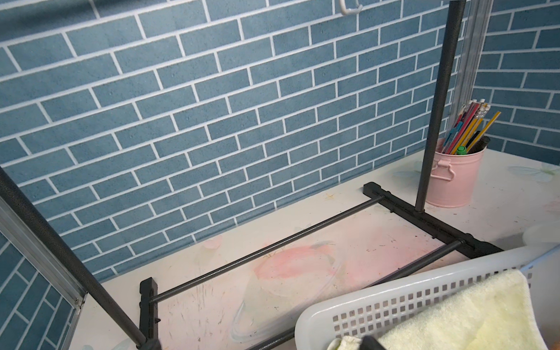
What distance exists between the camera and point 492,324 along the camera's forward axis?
0.273 meters

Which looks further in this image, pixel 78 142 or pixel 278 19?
pixel 278 19

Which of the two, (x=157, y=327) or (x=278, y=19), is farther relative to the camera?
(x=278, y=19)

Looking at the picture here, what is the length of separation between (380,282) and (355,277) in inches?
1.56

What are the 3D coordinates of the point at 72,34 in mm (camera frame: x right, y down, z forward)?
(-339, -213, 390)

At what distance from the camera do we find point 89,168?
452 millimetres

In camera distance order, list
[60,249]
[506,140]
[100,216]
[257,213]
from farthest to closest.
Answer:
[506,140], [257,213], [100,216], [60,249]

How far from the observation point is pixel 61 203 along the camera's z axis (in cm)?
44.6

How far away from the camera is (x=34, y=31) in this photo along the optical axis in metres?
0.370

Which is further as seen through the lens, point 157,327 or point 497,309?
point 157,327

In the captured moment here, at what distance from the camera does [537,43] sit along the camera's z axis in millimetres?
647

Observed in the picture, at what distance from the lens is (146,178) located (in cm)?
50.5

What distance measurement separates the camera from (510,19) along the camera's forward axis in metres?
0.682

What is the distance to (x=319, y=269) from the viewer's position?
443 millimetres

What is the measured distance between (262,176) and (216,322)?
13.62 inches

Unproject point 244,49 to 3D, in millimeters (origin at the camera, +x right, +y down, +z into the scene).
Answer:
(-76, -236, 518)

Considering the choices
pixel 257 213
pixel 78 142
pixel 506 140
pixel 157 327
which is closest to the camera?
pixel 157 327

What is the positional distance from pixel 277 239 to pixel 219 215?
176 mm

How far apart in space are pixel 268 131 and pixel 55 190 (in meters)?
0.461

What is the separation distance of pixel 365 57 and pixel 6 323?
914 mm

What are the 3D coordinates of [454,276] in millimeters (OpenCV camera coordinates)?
(206, 114, 292)

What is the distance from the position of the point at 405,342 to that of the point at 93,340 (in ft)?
1.677

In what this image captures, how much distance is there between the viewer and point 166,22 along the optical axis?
443mm
